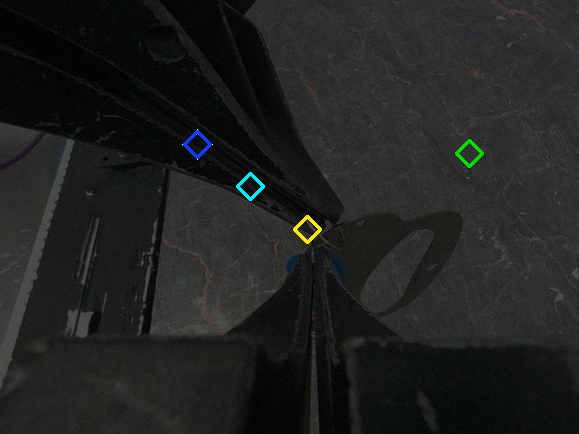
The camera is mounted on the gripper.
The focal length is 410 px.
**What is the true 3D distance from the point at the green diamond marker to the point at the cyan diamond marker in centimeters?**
31.0

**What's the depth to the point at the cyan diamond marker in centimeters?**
12.8

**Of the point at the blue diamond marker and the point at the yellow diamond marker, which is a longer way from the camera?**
point at the yellow diamond marker

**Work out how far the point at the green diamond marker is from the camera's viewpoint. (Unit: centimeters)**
37.5

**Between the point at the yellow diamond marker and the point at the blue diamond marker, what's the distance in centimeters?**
5.0

